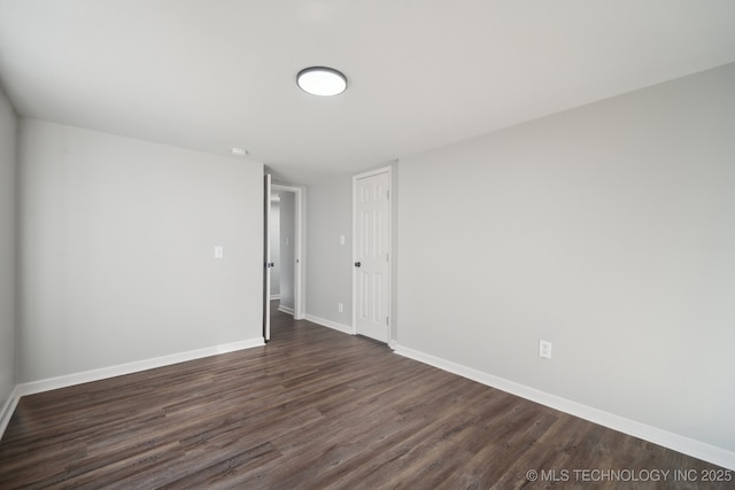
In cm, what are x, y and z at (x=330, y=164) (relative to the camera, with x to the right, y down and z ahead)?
(-48, -103, 388)

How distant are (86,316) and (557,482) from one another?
3.80 m

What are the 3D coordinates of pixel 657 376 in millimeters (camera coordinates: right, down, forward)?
(1859, 847, 1938)

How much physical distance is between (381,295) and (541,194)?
2.18m

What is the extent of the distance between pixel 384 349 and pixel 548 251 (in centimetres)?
215

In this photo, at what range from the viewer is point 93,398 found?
8.05ft

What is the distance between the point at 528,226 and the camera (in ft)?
8.29

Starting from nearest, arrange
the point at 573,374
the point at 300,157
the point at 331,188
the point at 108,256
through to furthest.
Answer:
the point at 573,374
the point at 108,256
the point at 300,157
the point at 331,188

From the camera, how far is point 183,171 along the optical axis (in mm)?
3262

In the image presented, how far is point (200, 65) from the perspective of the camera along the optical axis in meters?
1.77

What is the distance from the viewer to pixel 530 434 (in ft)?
6.62

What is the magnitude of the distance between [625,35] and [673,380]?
2.03 metres

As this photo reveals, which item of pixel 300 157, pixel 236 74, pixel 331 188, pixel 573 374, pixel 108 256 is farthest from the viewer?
pixel 331 188

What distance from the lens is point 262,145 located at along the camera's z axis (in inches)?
123

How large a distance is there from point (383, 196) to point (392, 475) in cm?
293

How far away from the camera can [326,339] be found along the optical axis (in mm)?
4086

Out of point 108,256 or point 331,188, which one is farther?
point 331,188

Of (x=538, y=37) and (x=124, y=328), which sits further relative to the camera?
(x=124, y=328)

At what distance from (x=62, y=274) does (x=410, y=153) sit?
3506 millimetres

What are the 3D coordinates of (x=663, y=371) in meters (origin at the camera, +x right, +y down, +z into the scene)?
(1.88, 0.80, 1.92)

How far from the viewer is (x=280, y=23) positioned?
1.43m

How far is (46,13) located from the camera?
137 cm
